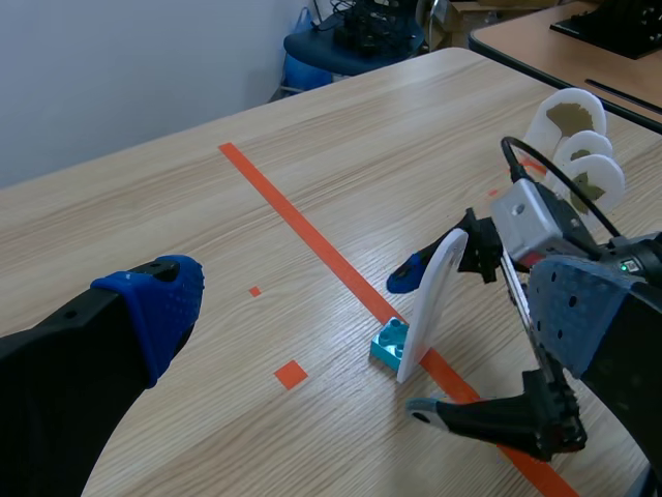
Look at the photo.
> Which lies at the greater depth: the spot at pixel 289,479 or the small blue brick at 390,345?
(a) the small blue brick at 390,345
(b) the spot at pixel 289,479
(a)
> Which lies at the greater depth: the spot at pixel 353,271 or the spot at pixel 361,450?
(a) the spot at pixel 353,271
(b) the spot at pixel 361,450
(a)
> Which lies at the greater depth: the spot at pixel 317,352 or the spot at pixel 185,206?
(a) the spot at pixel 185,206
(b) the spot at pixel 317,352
(a)
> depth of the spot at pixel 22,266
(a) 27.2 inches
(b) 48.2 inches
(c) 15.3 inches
(c)
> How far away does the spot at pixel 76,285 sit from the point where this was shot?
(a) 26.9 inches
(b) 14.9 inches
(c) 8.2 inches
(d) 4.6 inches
(b)
